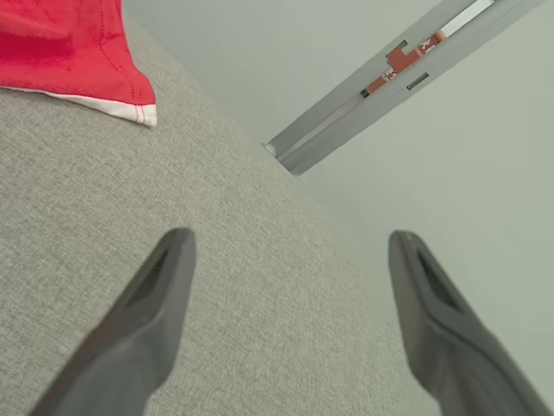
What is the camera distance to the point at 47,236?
212 millimetres

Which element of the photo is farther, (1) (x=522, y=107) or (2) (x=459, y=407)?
(1) (x=522, y=107)

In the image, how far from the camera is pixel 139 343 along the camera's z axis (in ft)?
0.248

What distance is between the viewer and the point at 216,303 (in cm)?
27.0

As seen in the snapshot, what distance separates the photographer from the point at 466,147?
0.753m

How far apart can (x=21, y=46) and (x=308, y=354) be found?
24.0 cm

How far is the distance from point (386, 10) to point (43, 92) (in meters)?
0.538

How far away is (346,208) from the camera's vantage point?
835mm

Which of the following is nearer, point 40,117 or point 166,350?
point 166,350

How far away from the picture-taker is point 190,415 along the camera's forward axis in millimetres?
218

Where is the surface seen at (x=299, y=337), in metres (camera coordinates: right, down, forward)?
(0.016, 0.083, 0.309)

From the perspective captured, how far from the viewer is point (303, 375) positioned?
29.1 cm

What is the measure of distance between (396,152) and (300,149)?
15.2 centimetres

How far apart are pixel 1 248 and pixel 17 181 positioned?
0.036 meters

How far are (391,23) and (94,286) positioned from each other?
1.947ft

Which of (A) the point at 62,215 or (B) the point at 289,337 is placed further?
(B) the point at 289,337

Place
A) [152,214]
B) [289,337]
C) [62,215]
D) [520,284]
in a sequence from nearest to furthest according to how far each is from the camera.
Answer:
[62,215] < [152,214] < [289,337] < [520,284]

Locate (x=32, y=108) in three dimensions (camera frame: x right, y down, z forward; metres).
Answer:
(-0.124, -0.051, 0.247)

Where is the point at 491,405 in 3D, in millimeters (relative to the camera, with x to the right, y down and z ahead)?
(29, 27, 65)

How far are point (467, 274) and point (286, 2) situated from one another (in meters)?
0.572

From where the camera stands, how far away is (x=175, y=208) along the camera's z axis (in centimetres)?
28.8

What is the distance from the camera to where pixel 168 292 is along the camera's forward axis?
8.6 centimetres

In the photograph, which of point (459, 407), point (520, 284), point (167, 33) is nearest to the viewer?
point (459, 407)
